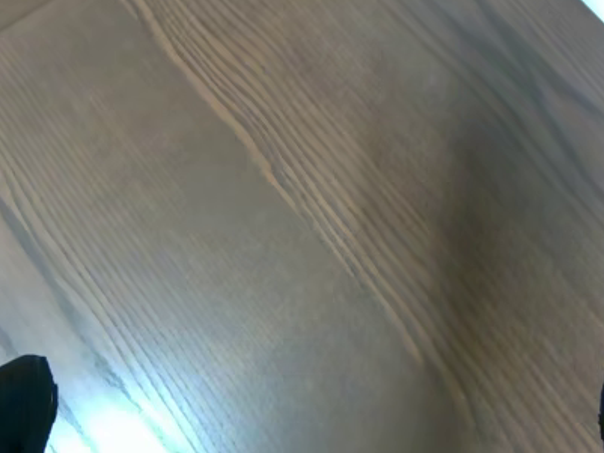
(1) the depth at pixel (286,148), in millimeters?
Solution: 426 mm.
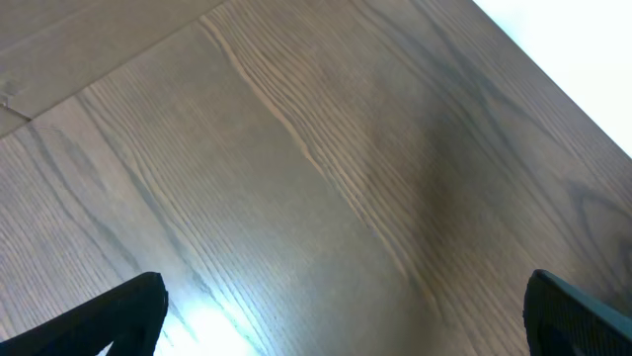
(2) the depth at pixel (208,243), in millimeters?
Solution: 388 mm.
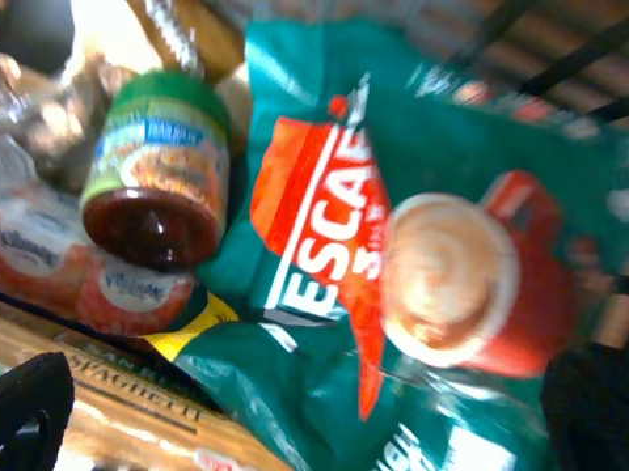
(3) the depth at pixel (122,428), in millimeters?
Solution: 160 mm.
